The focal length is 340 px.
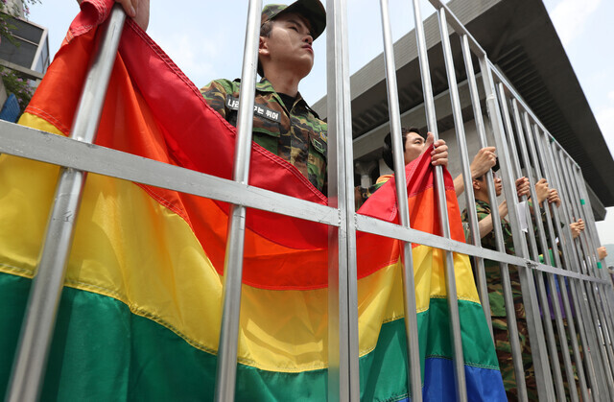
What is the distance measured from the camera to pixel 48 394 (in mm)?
415

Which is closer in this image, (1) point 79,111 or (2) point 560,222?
(1) point 79,111

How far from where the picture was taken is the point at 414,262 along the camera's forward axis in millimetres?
915

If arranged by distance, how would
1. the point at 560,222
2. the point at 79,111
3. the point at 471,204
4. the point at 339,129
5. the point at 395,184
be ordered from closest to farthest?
1. the point at 79,111
2. the point at 339,129
3. the point at 395,184
4. the point at 471,204
5. the point at 560,222

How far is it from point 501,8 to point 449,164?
1.91m

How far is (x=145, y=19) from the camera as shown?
0.62 meters

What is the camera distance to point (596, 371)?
1.80 meters

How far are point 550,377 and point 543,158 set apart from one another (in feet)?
4.33

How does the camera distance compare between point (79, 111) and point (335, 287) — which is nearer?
point (79, 111)

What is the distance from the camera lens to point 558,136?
19.3 feet

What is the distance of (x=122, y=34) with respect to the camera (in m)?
0.55

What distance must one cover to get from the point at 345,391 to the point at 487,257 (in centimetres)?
70

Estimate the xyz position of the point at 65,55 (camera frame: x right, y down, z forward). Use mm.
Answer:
(-342, -207, 483)

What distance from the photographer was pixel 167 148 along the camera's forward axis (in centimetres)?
64

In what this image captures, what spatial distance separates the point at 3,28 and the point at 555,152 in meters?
6.02

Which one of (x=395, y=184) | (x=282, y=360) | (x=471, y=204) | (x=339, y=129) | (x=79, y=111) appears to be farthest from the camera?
(x=471, y=204)

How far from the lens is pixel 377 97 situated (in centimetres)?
525

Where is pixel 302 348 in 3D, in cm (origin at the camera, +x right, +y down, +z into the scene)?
(-1, 30, 68)

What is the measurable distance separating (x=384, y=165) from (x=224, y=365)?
247 inches

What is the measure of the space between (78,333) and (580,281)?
231 centimetres

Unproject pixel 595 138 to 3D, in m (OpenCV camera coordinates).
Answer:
(5.14, -1.11, 6.07)

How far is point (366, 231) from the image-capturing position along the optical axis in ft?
2.44
